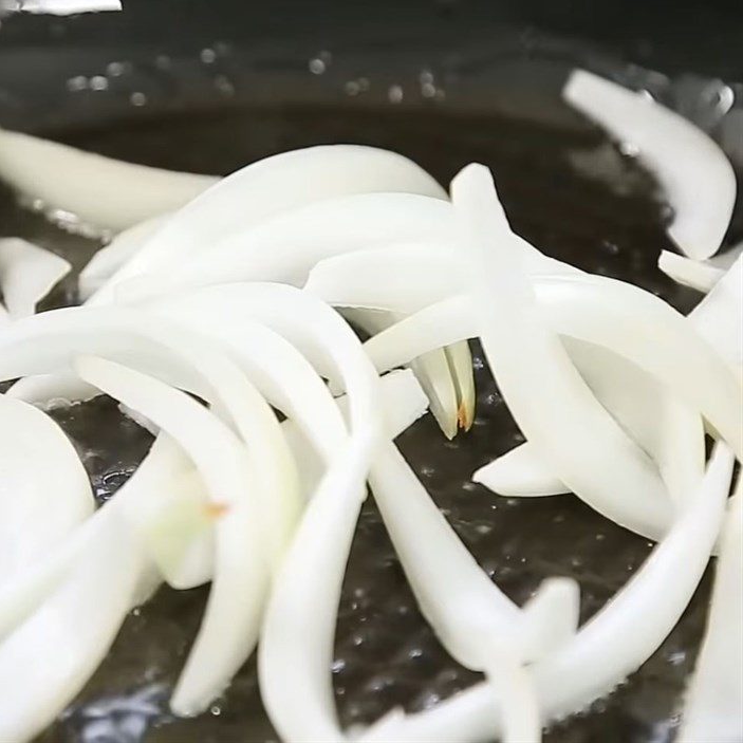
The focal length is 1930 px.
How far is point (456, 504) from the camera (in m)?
0.267
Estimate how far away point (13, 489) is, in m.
0.258
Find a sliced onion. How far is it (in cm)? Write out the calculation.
Location: (548, 371)
Endpoints: (452, 187), (639, 533)
Size in the image = √((639 − 452)² + (533 − 187)²) = 393 px
Physical size ≈ 5.2 cm
Distance from the camera = focal length × physical size / size in the image = 1930 × 5.2 / 393 = 25.5 cm
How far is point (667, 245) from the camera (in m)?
0.309
